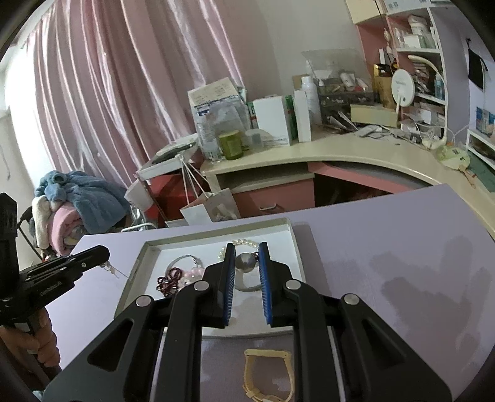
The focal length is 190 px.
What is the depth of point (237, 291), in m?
0.25
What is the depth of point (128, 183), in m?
1.06
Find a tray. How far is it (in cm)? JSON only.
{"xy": [157, 254], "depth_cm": 35.3}
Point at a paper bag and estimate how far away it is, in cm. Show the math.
Location: (219, 207)
Edges: (182, 213), (235, 203)
Apparent span = sqrt((235 - 182)**2 + (213 - 203)**2) = 54 px
Actual span ~ 19.9 cm
Depth = focal length * actual span / apparent span = 190 * 19.9 / 54 = 70.0 cm
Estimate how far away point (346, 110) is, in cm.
72.4
